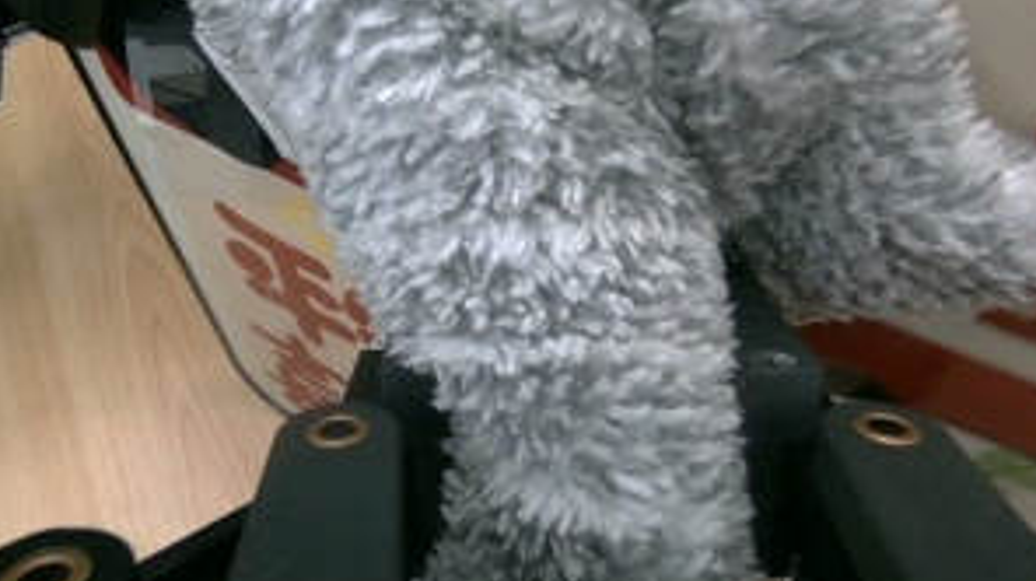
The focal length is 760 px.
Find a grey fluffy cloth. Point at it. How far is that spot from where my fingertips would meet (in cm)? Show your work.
Where the fingertips would meet: pixel (565, 327), depth ≈ 11.2 cm
Grey fluffy cloth: pixel (596, 57), depth ≈ 7.0 cm
Ahead = object depth - fingertip depth = 7.0 - 11.2 = -4.2 cm
Right of the fingertips ≈ 0.0 cm
Down from the fingertips ≈ -2.8 cm
Distance = √(ahead² + right² + down²) = √((-4.2)² + 0.0² + (-2.8)²) = 5.0 cm
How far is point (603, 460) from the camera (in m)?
0.072
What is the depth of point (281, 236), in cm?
19.7
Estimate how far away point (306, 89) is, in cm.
7.2
